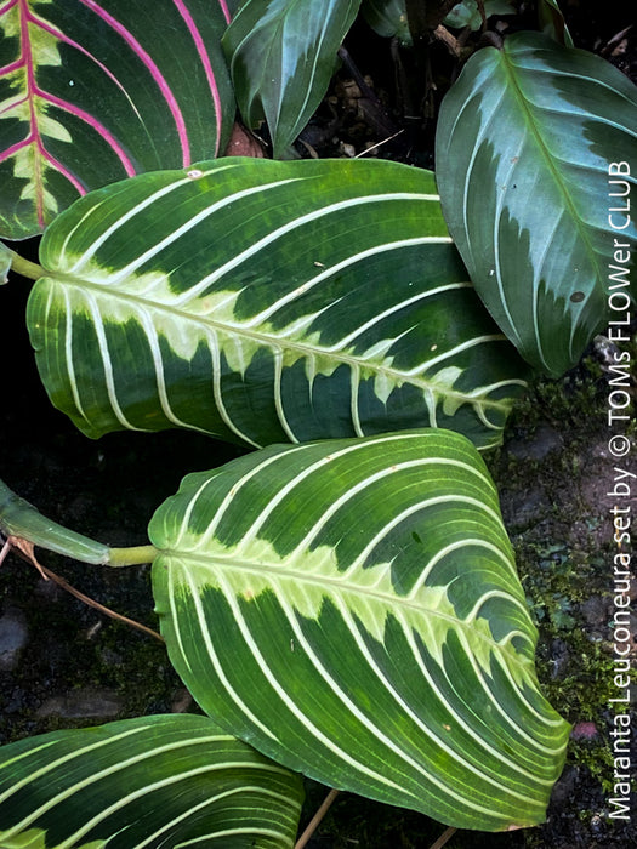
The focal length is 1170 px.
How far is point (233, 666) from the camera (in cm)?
27.1
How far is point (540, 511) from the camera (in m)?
0.34
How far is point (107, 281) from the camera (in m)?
0.27
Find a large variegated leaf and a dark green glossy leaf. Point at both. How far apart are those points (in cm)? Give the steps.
Large variegated leaf: pixel (268, 308), depth ≈ 27.7 cm
Dark green glossy leaf: pixel (364, 624), depth ≈ 26.7 cm
Difference in the image plane ≈ 7.7 cm
Depth difference = 27.7 − 26.7 = 1.0 cm
Total distance = √(difference in the image plane² + depth difference²) = √(7.7² + 1.0²) = 7.8 cm
